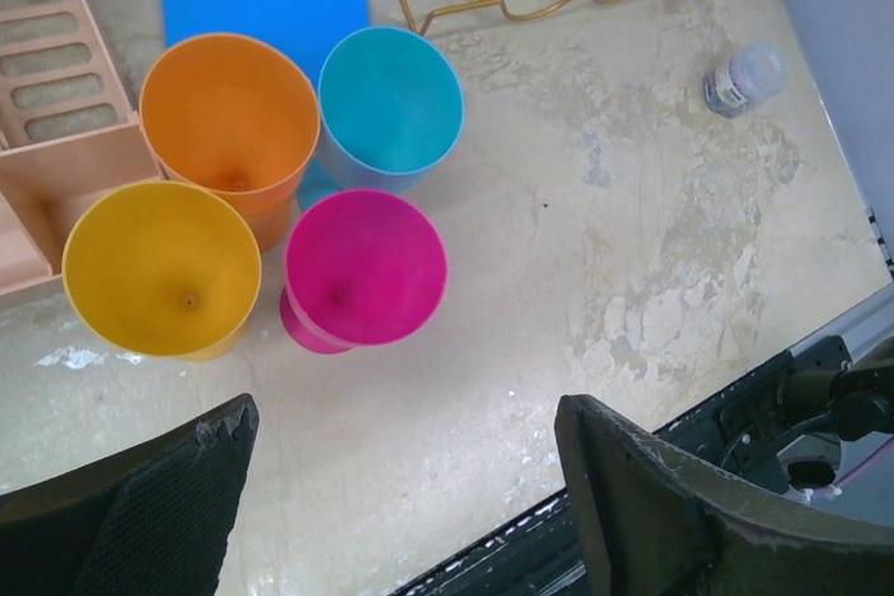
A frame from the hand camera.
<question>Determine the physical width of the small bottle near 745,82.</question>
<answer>6 cm.</answer>
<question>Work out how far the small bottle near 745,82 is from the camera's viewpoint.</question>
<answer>56 cm.</answer>
